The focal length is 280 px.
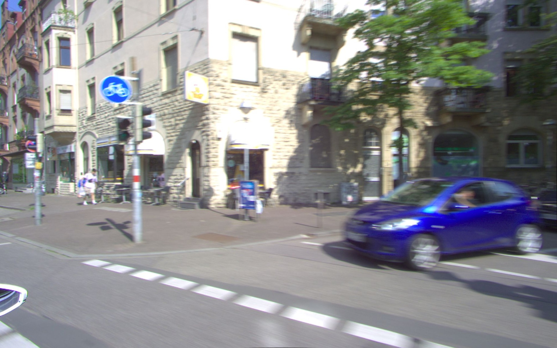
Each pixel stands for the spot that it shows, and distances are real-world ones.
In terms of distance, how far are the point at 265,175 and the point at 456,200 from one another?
8156 mm

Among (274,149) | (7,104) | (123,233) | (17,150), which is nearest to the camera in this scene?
(123,233)

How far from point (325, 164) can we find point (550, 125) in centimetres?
958

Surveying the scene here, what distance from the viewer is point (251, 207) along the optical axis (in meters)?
9.07

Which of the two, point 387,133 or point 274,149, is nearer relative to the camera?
point 274,149

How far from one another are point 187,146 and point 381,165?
9.47 m

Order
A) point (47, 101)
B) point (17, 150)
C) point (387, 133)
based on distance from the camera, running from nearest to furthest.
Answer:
point (387, 133) < point (47, 101) < point (17, 150)

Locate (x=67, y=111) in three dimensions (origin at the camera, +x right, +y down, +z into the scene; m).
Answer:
(-14.68, -4.55, 19.79)

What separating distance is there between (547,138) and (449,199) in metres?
14.8

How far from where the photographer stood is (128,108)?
1562cm

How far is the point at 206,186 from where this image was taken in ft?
38.3

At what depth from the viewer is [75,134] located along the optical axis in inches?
790

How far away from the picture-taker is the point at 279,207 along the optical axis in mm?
12060

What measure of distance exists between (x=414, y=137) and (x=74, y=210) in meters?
15.9

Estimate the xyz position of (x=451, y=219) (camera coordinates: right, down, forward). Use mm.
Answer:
(2835, 639, 4667)

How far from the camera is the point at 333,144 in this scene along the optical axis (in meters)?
13.7

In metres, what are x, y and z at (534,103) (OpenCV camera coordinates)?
(11.37, -3.22, 12.65)

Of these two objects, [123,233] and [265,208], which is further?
[265,208]

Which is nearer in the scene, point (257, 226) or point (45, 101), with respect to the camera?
point (257, 226)

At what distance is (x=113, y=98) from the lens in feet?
21.0

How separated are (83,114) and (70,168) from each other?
5482 millimetres

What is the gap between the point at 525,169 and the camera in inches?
589

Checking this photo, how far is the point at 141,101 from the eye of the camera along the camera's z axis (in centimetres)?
652
